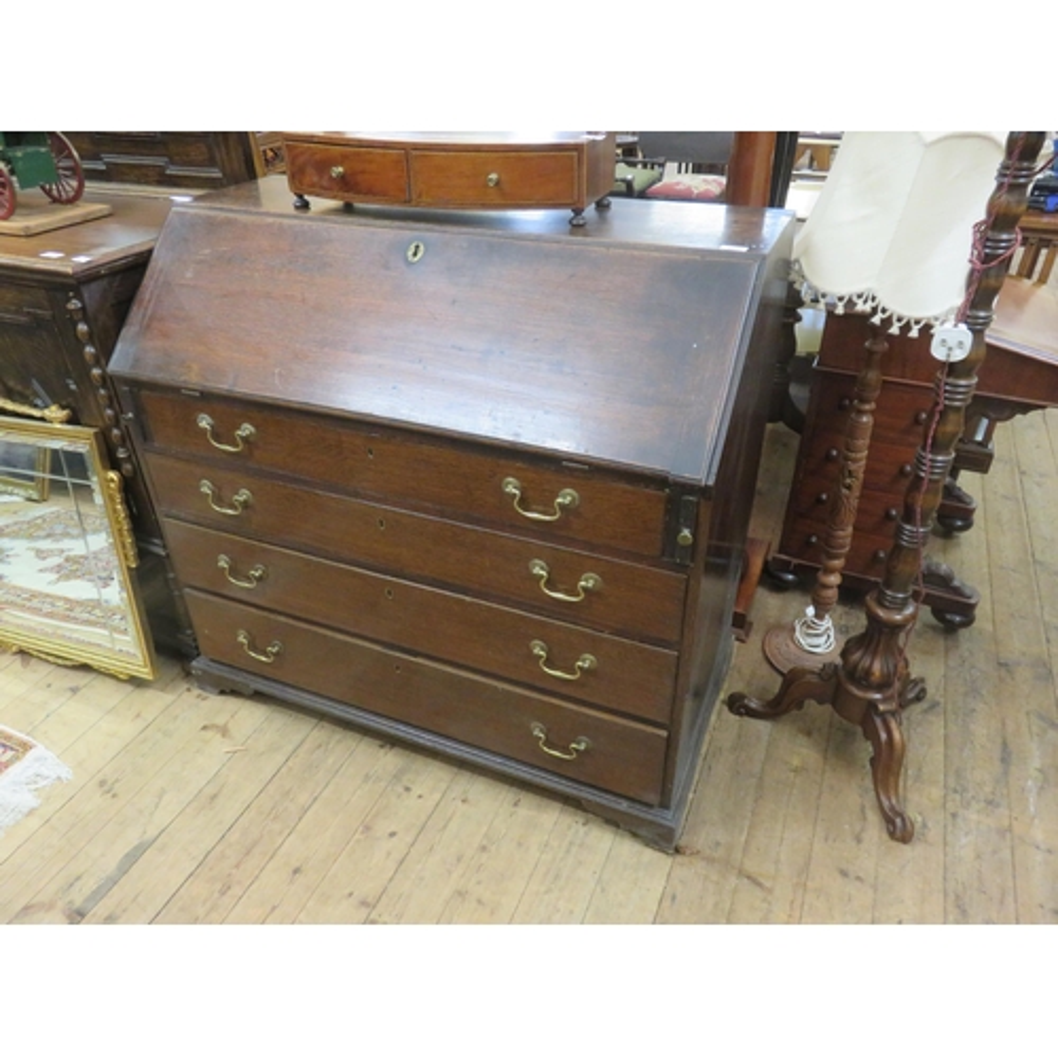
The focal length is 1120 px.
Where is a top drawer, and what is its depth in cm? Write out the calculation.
Position in the image: (415, 470)
Endpoints: (144, 415), (665, 525)
Span in pixels = √((665 - 144)² + (525 - 415)²) = 532 px
Actual span ≈ 82.3 cm
Distance from the camera = focal length · actual span / span in pixels = 1120 · 82.3 / 532 = 173.3 cm
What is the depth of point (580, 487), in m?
1.63
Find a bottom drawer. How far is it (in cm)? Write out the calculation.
Position in the image: (436, 697)
Endpoints: (191, 616), (661, 773)
Span in pixels = √((661 - 191)² + (773 - 616)²) = 496 px
Actual span ≈ 88.3 cm
Distance from the camera = focal length · actual span / span in pixels = 1120 · 88.3 / 496 = 199.4 cm
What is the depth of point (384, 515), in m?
1.82
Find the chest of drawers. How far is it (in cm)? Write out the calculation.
Position in the image: (468, 470)
Endpoints: (138, 299), (728, 610)
Span in pixels = √((728 - 138)² + (610 - 299)²) = 667 px
Actual span ≈ 105.4 cm
Distance from the camera = focal length · actual span / span in pixels = 1120 · 105.4 / 667 = 177.0 cm
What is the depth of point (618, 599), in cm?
170.5
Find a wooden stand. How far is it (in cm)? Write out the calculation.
Position in the image: (894, 597)
Endpoints: (894, 838), (1027, 134)
Span in pixels = √((1027 - 894)² + (838 - 134)²) = 716 px
Actual span ≈ 122.0 cm
Distance from the camera = focal length · actual span / span in pixels = 1120 · 122.0 / 716 = 190.8 cm
